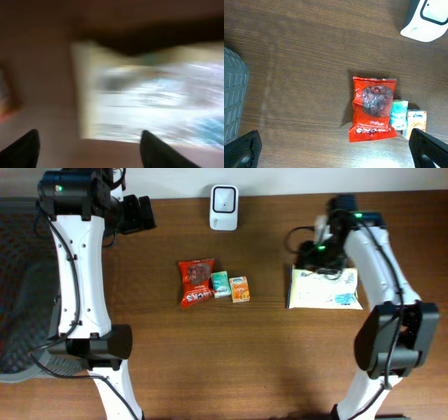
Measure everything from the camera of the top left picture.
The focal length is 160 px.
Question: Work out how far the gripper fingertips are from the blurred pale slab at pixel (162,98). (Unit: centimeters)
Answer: 13.8

